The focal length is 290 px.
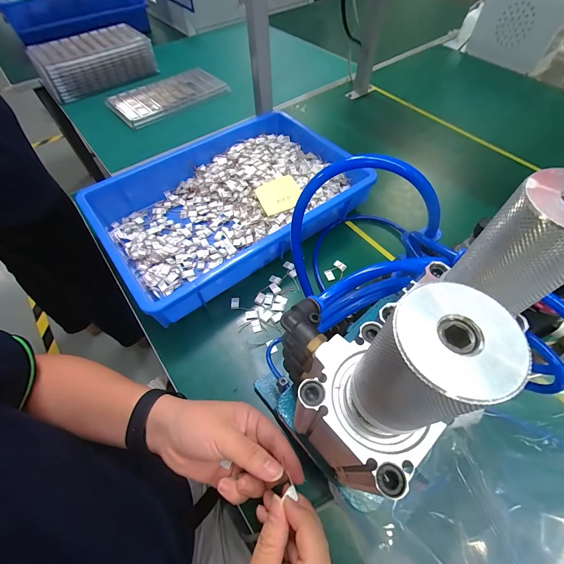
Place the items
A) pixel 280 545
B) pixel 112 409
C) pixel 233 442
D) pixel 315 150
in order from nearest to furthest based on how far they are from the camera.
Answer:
pixel 280 545 < pixel 233 442 < pixel 112 409 < pixel 315 150

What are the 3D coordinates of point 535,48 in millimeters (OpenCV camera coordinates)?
(729, -672, 834)

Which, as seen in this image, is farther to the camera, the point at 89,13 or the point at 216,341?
the point at 89,13

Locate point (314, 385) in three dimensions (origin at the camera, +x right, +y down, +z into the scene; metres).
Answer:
(0.014, 0.045, 0.127)

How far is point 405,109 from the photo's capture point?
2.550ft

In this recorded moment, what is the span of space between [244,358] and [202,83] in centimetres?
82.7

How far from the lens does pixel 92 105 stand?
2.514ft

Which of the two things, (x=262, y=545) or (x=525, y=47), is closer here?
(x=262, y=545)

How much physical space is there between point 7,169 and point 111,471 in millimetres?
601

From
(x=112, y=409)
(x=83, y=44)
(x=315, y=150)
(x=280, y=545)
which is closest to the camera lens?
(x=280, y=545)

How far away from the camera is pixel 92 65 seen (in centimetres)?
77.7

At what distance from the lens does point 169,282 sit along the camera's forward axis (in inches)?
18.54

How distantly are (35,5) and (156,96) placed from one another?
1.652 feet

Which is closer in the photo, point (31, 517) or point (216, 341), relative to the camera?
point (31, 517)

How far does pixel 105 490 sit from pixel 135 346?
88.4 cm

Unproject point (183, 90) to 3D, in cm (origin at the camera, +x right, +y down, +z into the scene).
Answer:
(-27.4, -53.2, 80.7)

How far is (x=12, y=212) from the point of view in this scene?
56.8 cm

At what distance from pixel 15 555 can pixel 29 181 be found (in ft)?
2.147

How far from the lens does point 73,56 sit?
0.753 metres

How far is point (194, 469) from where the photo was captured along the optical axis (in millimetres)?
289

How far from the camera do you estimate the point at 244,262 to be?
422 millimetres

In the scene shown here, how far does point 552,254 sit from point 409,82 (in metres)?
1.173

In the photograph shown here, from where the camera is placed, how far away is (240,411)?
302mm
